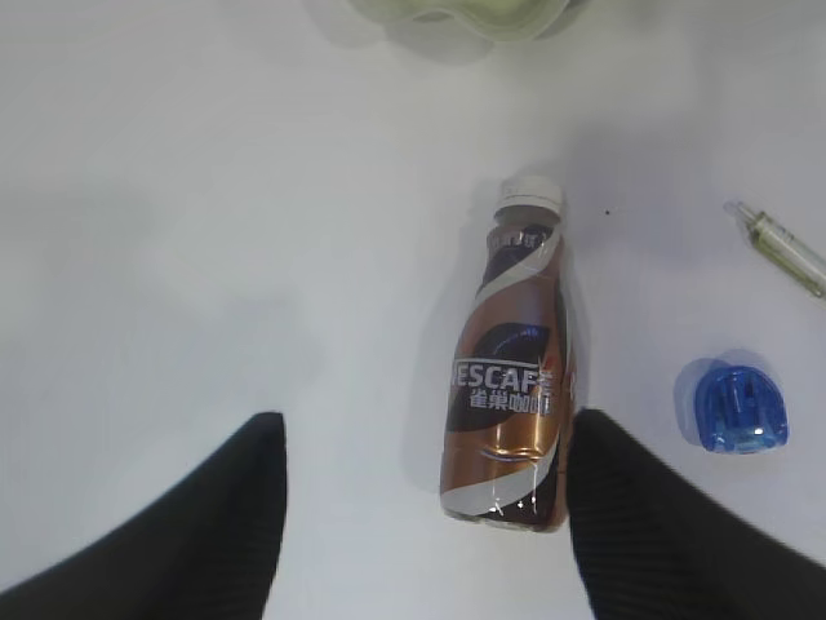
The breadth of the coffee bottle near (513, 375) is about 52 millimeters.
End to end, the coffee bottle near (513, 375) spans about 161 millimeters.
